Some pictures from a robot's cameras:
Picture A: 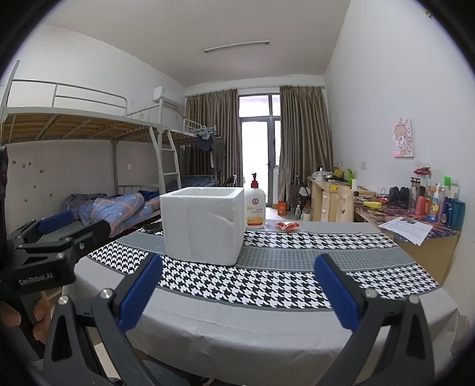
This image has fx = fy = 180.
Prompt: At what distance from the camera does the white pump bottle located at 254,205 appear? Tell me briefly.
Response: 2.0 feet or so.

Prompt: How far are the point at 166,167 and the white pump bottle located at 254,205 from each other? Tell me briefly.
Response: Approximately 11.4 feet.

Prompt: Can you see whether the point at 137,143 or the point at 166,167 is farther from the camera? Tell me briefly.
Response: The point at 166,167.

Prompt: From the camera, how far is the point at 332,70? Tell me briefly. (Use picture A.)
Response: That's 7.8 feet.

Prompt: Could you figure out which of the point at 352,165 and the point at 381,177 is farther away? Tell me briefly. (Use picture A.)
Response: It's the point at 352,165.

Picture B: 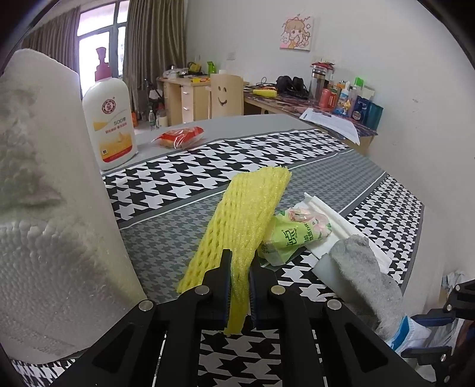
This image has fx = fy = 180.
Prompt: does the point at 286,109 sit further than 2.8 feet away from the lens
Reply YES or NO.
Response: NO

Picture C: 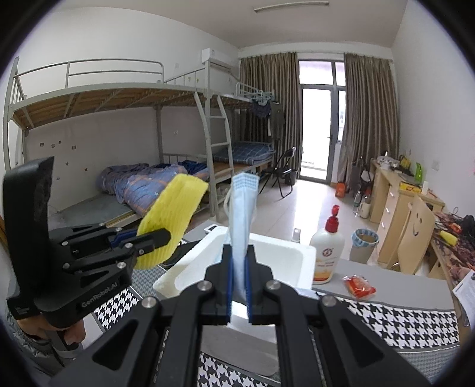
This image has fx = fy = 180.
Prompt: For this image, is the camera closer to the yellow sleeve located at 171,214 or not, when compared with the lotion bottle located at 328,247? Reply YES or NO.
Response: YES

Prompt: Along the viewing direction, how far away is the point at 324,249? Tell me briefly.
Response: Its depth is about 1.0 feet.

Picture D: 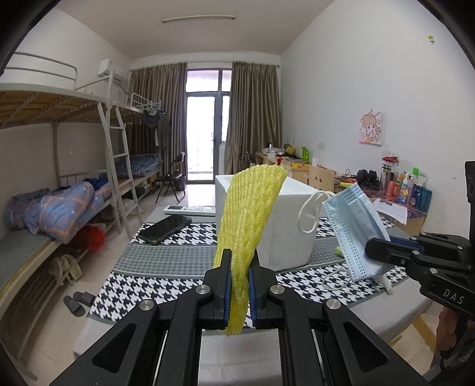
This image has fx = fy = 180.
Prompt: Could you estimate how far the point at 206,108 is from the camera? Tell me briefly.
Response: Approximately 11.3 feet.

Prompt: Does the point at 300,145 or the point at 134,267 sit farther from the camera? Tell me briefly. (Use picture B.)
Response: Farther: the point at 300,145

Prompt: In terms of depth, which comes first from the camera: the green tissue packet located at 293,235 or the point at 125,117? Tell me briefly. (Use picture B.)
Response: It looks like the green tissue packet located at 293,235 is nearer.

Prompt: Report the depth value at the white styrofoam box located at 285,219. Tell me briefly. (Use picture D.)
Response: That's 0.9 feet.

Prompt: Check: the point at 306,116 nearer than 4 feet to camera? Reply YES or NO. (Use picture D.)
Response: NO

